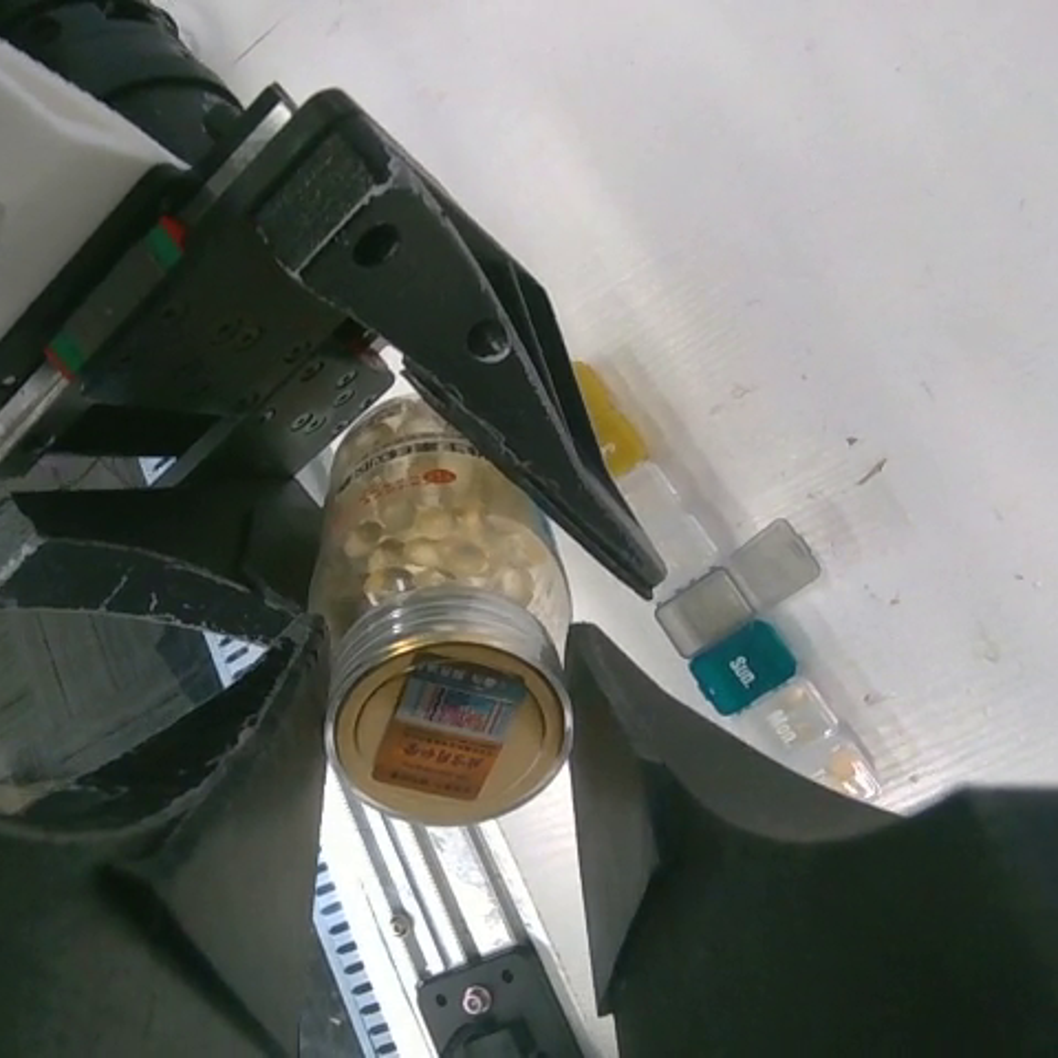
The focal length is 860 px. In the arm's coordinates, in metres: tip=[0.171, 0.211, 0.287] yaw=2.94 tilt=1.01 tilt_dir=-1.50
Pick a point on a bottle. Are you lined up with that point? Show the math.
Bottle: pixel (441, 594)
Where the gripper would land if lowered straight down: (686, 613)
Error right in the picture ≈ 0.003 m
Error up in the picture ≈ 0.008 m
Picture right, in the arm's axes = (cos(yaw), sin(yaw)) = (cos(2.94), sin(2.94)) = (-0.980, 0.200)
Picture up, in the arm's axes = (-sin(yaw), cos(yaw)) = (-0.200, -0.980)
Move = error right × picture right + error up × picture up = 0.003 × (-0.980, 0.200) + 0.008 × (-0.200, -0.980) = (-0.005, -0.007) m
Goal = tip + move = (0.171, 0.211) + (-0.005, -0.007) = (0.166, 0.204) m
Distance to move = √((-0.005)² + (-0.007)²) = 0.009 m
Lined up (within 0.02 m)? 0.009 < 0.02, so yes
